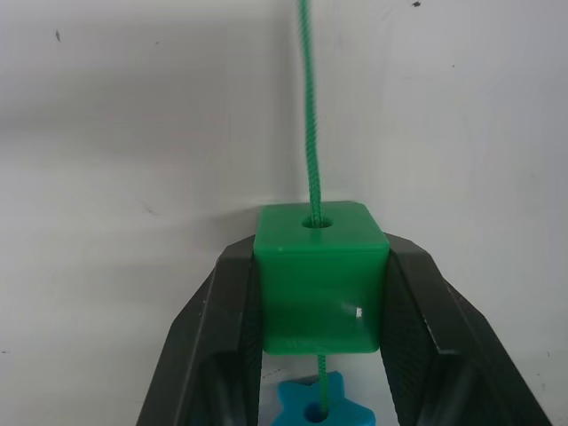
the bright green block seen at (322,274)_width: 2.6 centimetres
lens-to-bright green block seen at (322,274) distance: 7.5 centimetres
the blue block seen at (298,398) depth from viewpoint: 10.2 centimetres
